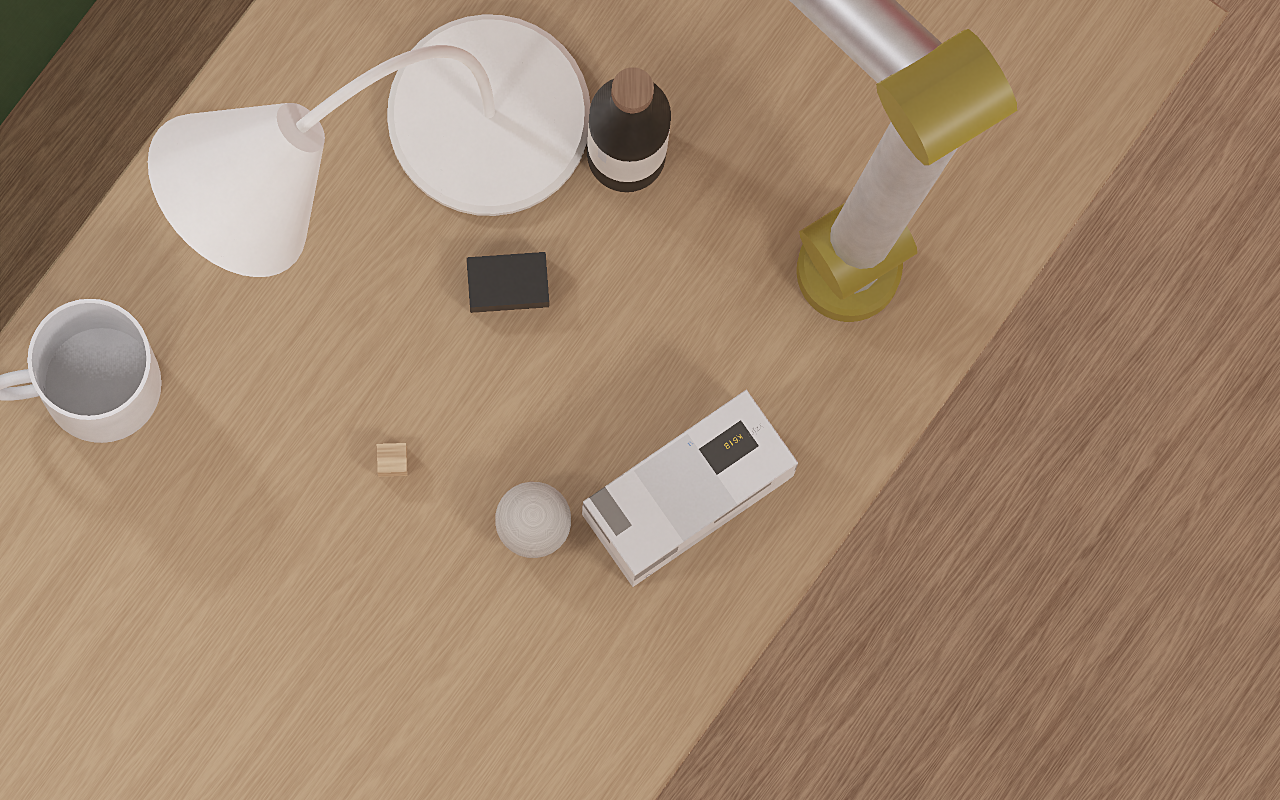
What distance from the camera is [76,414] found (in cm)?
372.3

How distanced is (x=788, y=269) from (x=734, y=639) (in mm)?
284

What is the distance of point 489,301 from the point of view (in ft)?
12.580

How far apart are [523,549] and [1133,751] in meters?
1.043

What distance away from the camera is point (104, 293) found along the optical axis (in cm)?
385.2

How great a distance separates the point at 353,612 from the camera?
381.9 cm

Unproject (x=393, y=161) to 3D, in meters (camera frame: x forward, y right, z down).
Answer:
(3.873, -0.187, -0.180)

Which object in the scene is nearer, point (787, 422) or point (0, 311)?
point (787, 422)

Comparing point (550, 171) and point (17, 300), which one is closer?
point (550, 171)

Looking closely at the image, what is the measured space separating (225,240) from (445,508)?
1.275 feet

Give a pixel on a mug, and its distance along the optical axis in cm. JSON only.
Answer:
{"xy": [90, 371], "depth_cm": 383.9}

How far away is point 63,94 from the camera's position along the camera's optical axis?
4730mm

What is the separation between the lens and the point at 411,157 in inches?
151.79

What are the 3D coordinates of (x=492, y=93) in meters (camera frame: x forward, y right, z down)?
(3.792, -0.109, -0.227)

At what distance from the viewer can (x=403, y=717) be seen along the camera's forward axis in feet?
12.492

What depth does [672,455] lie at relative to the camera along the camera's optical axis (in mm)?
3768

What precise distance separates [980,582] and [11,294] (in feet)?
3.041

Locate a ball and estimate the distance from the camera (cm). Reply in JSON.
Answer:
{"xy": [533, 519], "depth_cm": 377.6}

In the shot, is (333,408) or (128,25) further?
(128,25)
